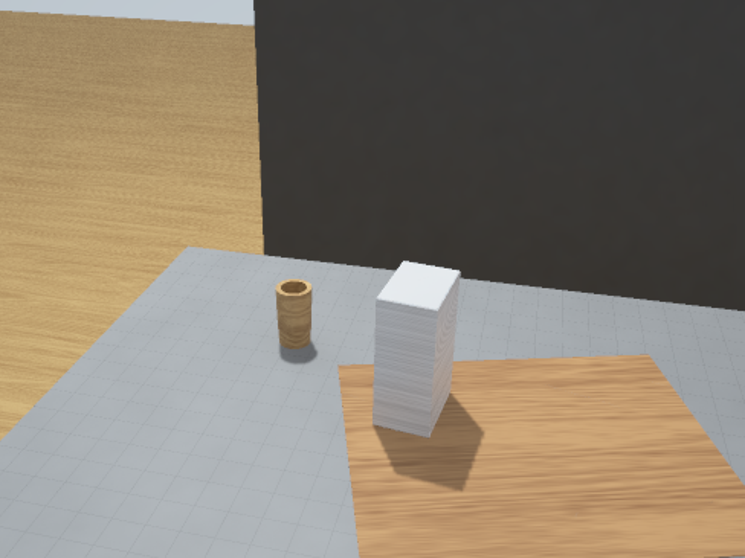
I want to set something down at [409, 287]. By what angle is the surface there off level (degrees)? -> 0
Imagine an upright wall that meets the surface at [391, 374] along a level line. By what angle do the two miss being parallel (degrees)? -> 0
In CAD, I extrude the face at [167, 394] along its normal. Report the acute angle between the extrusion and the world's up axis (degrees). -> 0
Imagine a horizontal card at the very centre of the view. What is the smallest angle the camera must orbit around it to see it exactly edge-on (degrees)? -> 28
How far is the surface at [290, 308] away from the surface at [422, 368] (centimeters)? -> 15.7
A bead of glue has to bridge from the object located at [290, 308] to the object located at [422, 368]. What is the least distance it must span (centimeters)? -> 9.2
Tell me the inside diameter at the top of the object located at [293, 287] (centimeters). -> 2.3
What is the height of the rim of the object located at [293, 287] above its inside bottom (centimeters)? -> 5.1
